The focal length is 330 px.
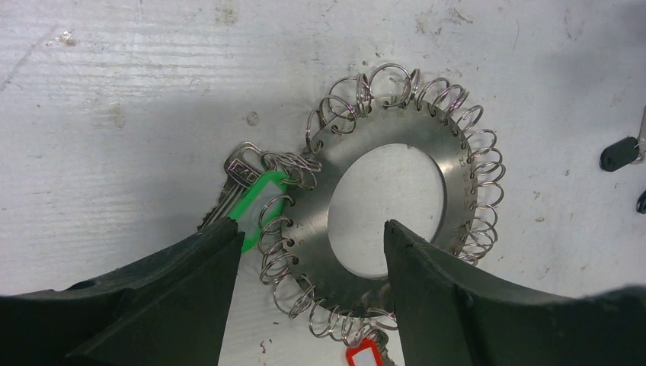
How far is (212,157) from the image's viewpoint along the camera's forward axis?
0.158 m

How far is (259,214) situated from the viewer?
17.0 centimetres

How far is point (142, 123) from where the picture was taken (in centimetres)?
14.3

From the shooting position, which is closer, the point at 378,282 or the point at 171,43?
the point at 171,43

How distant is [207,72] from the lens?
0.149 metres

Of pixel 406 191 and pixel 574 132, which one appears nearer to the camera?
pixel 406 191

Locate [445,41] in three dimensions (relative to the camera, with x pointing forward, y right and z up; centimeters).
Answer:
(19.4, 7.4, 8.6)

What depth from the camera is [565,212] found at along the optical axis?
0.278 meters

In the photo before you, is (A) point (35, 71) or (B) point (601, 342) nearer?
(B) point (601, 342)

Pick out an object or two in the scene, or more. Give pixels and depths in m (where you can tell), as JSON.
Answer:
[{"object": "red-framed tag", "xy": [364, 354]}, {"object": "wide flat grey metal keyring", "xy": [335, 229]}, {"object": "bright-green plastic tag", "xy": [259, 204], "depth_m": 0.170}, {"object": "plain silver key", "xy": [236, 171], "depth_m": 0.163}]

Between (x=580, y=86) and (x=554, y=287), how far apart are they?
0.176 metres

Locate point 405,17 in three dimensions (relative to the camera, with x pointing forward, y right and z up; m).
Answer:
(0.181, 0.047, 0.094)

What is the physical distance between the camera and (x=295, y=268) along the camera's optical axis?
18.7 centimetres

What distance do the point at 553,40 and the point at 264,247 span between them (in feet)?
0.791

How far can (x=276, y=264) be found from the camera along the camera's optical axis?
18.3cm

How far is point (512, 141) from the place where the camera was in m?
0.234

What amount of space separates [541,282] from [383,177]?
20.1 centimetres

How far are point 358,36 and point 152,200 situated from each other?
0.131 meters
